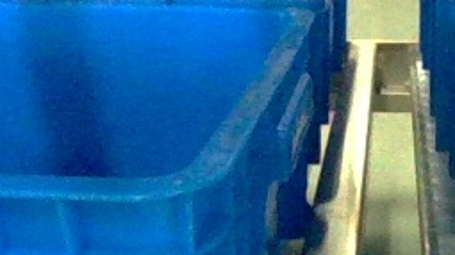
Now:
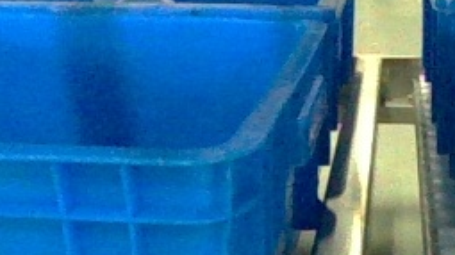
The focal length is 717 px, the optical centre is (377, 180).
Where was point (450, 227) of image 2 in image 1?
[450, 234]
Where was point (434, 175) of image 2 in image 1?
[432, 173]
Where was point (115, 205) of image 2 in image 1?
[53, 246]
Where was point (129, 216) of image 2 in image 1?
out of view
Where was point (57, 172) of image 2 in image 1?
out of view
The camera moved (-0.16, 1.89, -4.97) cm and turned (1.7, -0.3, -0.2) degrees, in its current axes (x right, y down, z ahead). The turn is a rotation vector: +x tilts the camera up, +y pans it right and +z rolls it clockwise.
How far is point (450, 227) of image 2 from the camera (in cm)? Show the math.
Match in image 1: (450, 234)
Lens distortion: small
Corrected for the turn = (450, 234) rotated by (-1.7, 0.3, 0.2) degrees = (454, 256)
Shift in y = 256 - 227 = 29 px
Pixels from centre = 256 - 180 = 76 px
Depth = (focal length · move down - pixels from centre · move ahead) / shift = (717 · 1.89 - 76 · (-4.97)) / 29 = (1355.13 - (-377.72)) / 29 = 1732.85 / 29 = 59.8 cm
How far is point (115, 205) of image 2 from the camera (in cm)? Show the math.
Match in image 1: (53, 246)
Lens distortion: small
Corrected for the turn = (53, 246) rotated by (-1.7, 0.3, 0.2) degrees = (56, 266)
Shift in y = 266 - 205 = 61 px
Pixels from centre = 266 - 180 = 86 px
Depth = (focal length · move down - pixels from centre · move ahead) / shift = (717 · 1.89 - 86 · (-4.97)) / 61 = (1355.13 - (-427.42)) / 61 = 1782.55 / 61 = 29.2 cm
